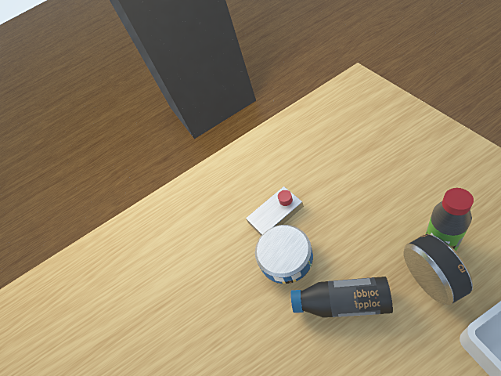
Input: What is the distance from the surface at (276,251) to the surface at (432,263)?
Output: About 207 millimetres
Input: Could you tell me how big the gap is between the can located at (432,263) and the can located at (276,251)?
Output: About 124 millimetres
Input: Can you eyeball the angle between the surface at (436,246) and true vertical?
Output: About 73 deg
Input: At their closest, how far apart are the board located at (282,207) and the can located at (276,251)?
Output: About 6 millimetres
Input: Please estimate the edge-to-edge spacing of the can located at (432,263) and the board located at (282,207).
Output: About 173 millimetres
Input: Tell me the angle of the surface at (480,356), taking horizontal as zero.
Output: About 89 deg
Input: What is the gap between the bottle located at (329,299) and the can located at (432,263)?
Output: About 37 millimetres
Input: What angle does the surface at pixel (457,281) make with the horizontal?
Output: About 46 deg
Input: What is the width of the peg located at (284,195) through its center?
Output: About 23 millimetres
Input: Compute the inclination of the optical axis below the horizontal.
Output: About 52 deg
